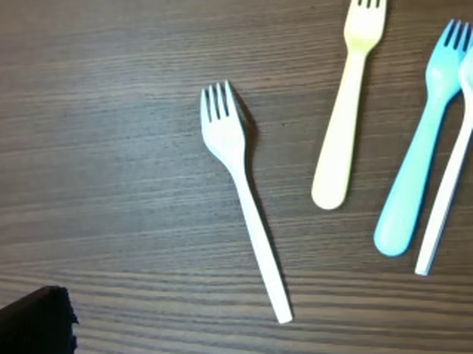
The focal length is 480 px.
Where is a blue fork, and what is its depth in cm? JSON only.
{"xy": [404, 200], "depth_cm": 30.3}
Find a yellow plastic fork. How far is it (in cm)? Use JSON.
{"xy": [365, 22], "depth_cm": 32.4}
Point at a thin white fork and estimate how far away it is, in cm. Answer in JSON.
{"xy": [223, 132], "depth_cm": 32.2}
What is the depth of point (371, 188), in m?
0.31
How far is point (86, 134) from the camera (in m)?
0.36
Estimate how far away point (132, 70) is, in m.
0.36
